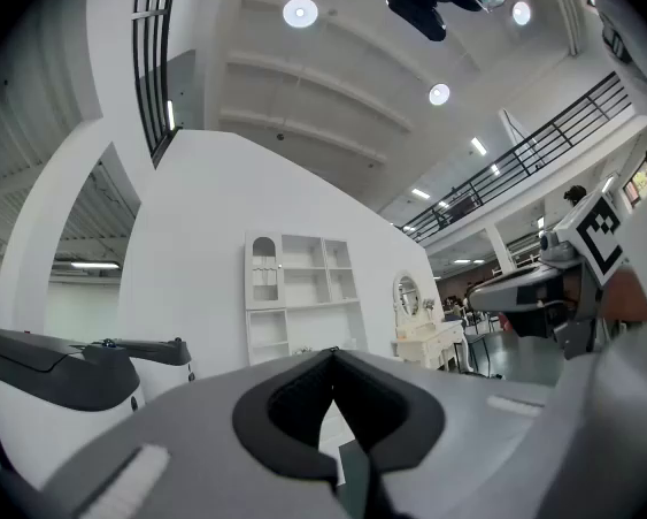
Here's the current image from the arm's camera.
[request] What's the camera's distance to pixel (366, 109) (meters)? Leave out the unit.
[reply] 3.97
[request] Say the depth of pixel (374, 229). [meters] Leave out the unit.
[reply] 2.51
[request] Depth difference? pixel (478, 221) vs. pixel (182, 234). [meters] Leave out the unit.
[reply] 2.18
